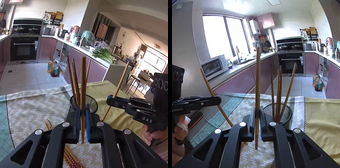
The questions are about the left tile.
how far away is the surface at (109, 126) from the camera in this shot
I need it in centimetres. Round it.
~7 centimetres
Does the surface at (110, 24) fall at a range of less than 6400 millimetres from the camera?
Yes
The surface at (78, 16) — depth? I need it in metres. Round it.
~1.59 metres
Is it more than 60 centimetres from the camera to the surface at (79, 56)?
Yes
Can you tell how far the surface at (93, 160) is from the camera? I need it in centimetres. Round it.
~19 centimetres
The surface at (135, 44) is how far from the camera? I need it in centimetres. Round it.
~527 centimetres
